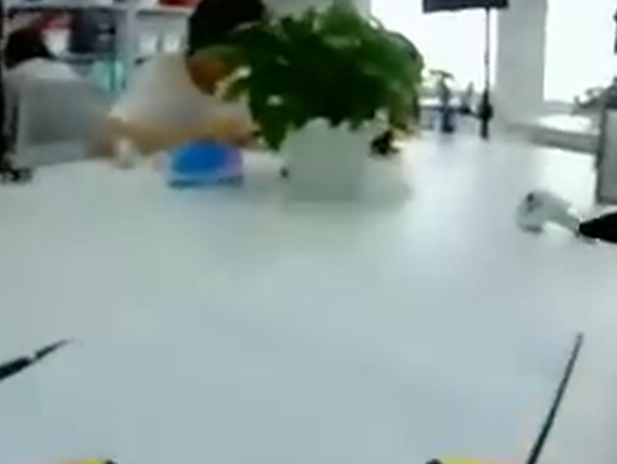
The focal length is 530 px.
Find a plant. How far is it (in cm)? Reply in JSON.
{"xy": [324, 63], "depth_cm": 73.7}
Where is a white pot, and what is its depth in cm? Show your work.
Position in the image: (329, 156)
Opposite edges: (283, 154), (370, 166)
Apparent size = √((370 - 283)² + (166 - 154)²) = 88 px
Real size ≈ 14.6 cm
Depth = focal length × real size / apparent size = 530 × 14.6 / 88 = 87.9 cm
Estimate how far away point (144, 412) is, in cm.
29.6
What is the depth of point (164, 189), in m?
0.90
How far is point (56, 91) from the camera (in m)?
2.20
